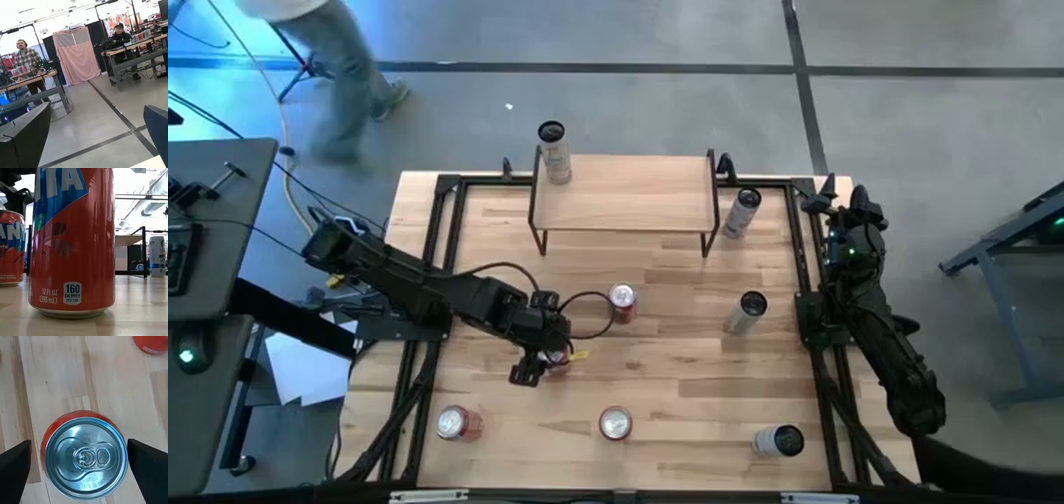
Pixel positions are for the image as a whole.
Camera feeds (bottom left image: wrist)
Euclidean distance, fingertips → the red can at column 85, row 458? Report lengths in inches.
Looks like 0.5 in.
